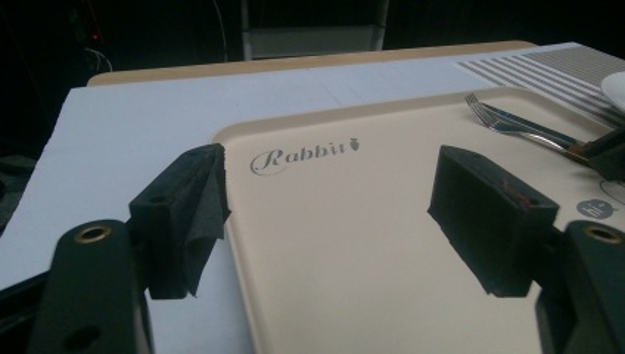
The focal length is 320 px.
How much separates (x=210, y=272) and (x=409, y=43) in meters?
1.849

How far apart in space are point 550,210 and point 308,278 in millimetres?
138

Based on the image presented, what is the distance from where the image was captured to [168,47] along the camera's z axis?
1616mm

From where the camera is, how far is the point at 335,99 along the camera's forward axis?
1.222ft

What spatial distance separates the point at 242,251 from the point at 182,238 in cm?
12.6

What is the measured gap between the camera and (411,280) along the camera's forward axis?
0.189 metres

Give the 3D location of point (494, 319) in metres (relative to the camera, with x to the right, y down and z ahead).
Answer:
(0.099, 0.077, 0.172)

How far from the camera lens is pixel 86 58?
1476 millimetres

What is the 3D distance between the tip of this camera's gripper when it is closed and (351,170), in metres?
0.160

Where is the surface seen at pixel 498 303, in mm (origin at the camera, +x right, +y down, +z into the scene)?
(105, 71, 179)

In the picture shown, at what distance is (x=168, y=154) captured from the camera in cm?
27.8

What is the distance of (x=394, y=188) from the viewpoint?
0.823 ft

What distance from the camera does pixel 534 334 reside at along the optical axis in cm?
16.6

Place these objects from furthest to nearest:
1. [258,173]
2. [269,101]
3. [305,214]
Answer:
[269,101] → [258,173] → [305,214]

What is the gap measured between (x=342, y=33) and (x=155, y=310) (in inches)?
68.96

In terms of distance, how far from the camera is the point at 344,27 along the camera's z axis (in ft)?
5.570

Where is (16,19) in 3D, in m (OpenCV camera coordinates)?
(-0.939, -0.499, 1.012)

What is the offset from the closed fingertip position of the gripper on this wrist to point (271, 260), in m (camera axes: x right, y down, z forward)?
(-0.030, 0.055, 0.088)

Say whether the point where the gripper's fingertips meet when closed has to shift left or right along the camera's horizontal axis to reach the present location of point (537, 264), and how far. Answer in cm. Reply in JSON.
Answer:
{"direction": "right", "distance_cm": 4.9}

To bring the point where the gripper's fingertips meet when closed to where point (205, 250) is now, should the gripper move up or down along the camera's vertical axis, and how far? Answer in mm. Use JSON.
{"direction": "down", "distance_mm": 26}

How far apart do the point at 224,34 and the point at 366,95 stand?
1.463 meters

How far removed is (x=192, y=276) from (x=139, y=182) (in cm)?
19.8

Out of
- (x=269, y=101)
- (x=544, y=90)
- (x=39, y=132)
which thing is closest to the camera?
(x=269, y=101)

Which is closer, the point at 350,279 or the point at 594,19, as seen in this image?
the point at 350,279

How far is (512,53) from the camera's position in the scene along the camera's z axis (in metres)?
0.531

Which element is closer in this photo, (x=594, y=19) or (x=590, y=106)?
(x=590, y=106)

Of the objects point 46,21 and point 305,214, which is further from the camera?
point 46,21
